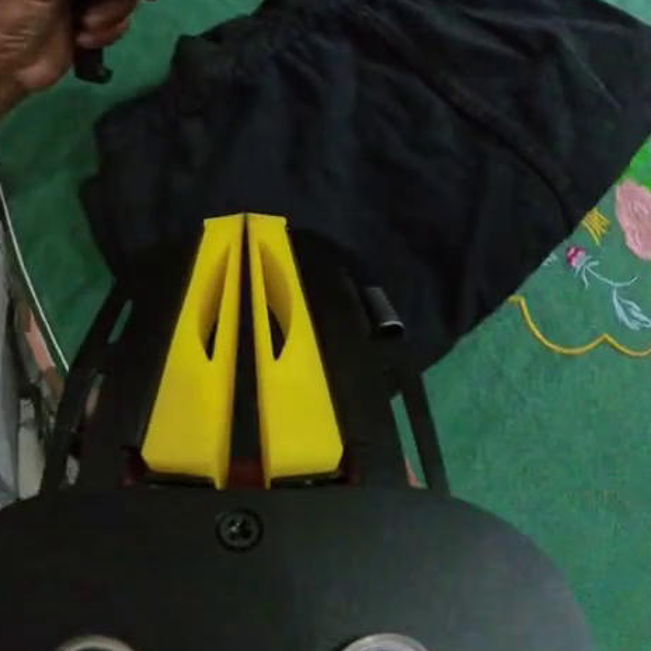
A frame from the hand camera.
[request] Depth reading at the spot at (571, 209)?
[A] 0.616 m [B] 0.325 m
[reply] [B]
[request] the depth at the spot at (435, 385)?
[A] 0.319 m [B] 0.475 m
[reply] [A]
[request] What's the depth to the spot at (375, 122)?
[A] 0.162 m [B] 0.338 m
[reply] [B]
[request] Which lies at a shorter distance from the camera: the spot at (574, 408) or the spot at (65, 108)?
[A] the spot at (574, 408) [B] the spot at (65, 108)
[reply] [A]
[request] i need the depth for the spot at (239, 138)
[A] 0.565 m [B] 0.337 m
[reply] [B]
